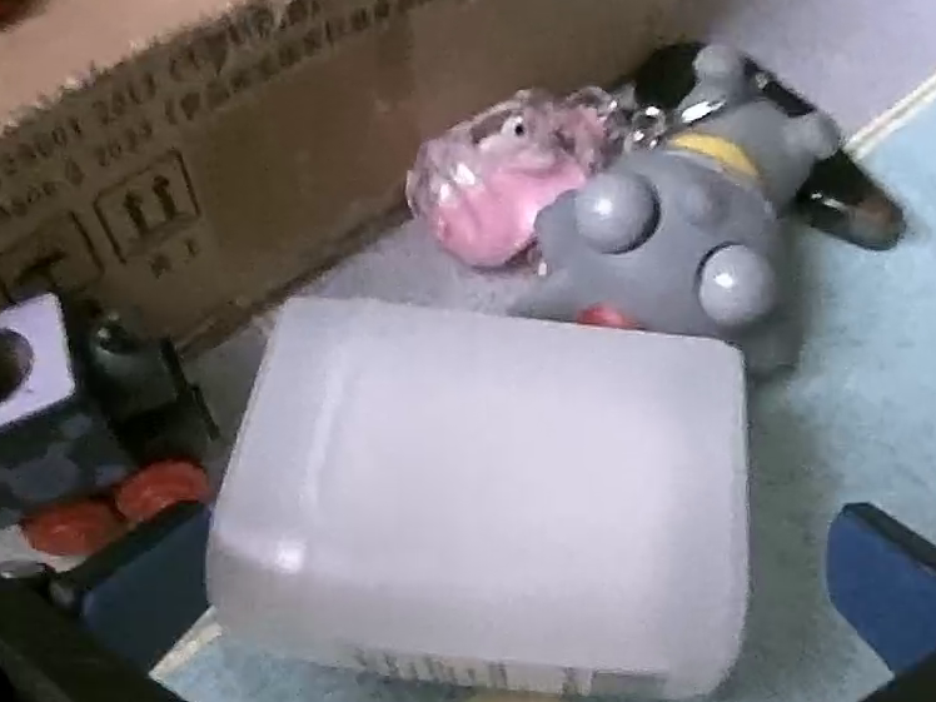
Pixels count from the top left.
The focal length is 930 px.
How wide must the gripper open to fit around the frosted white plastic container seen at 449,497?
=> roughly 8 cm
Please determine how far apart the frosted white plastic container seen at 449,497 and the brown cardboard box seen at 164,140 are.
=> Approximately 9 cm.
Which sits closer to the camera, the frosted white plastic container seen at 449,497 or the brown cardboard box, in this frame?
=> the frosted white plastic container
